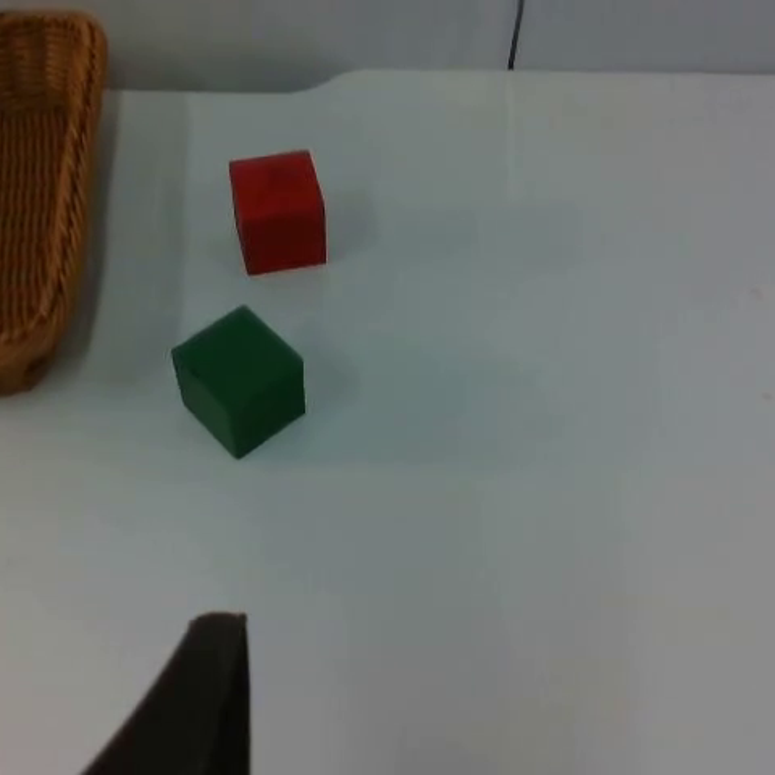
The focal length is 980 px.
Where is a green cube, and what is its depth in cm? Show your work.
Location: (238, 372)
Edge pixels: (206, 328), (277, 430)
Apparent size = √((277 − 206)² + (430 − 328)²) = 124 px
True size ≈ 6.6 cm
Distance = focal length × true size / apparent size = 980 × 6.6 / 124 = 52.2 cm
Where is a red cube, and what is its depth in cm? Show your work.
Location: (278, 197)
Edge pixels: (271, 156), (288, 268)
Apparent size = √((288 − 271)² + (268 − 156)²) = 113 px
True size ≈ 6.6 cm
Distance = focal length × true size / apparent size = 980 × 6.6 / 113 = 57.2 cm
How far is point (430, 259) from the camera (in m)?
0.604
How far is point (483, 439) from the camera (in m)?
0.528
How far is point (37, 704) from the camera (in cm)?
45.4
